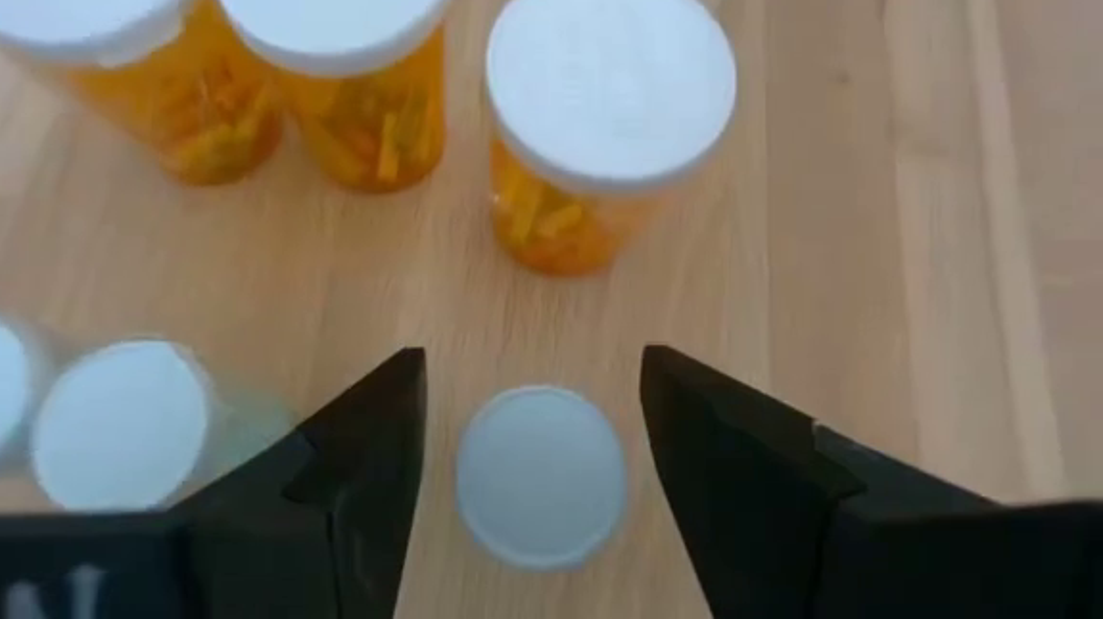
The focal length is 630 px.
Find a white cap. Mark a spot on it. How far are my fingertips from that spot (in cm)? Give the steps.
Where the fingertips would meet: at (543, 382), depth ≈ 10.9 cm
White cap: at (610, 66), depth ≈ 10.6 cm
Ahead = object depth - fingertip depth = 10.6 - 10.9 = -0.3 cm
Right of the fingertips ≈ 1.1 cm
Down from the fingertips ≈ -5.4 cm
Straight-line distance = √(ahead² + right² + down²) = √((-0.3)² + 1.1² + (-5.4)²) = 5.5 cm
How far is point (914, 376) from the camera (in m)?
0.18
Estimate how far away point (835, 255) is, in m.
0.19
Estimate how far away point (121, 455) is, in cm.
9.2
